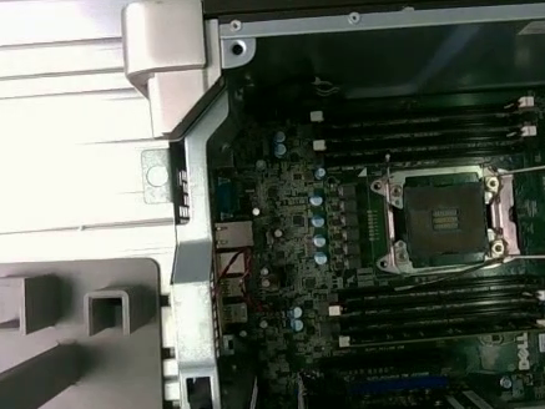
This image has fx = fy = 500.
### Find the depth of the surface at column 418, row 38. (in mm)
Around 232 mm.

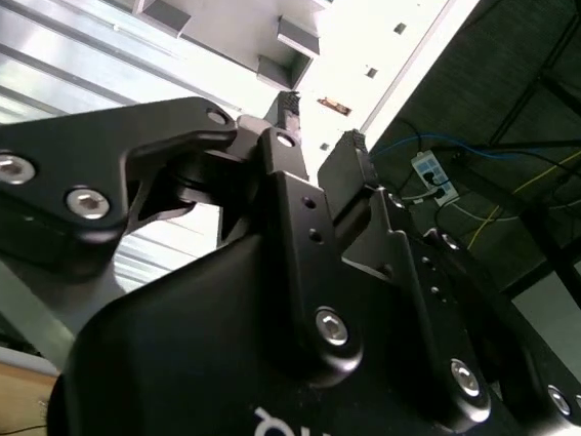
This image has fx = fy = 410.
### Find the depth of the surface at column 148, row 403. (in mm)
Around 54 mm.

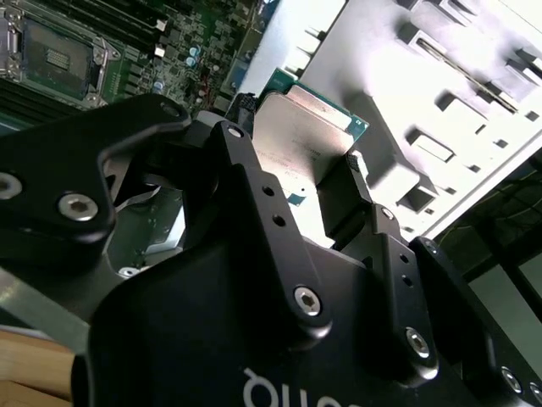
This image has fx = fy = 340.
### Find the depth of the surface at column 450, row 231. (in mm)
Around 1598 mm.

